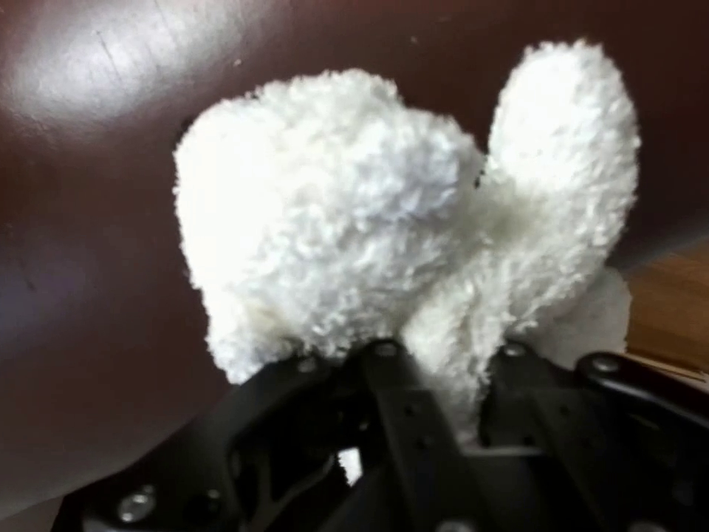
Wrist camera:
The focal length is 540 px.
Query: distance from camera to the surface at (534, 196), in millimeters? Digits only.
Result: 136
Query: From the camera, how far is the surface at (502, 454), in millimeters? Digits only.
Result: 98
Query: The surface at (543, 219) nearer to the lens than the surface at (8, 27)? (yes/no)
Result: Yes
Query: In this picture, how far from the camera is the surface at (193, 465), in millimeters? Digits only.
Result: 88
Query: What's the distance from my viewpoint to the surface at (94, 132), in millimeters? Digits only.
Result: 189
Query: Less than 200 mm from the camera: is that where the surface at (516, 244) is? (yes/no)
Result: Yes
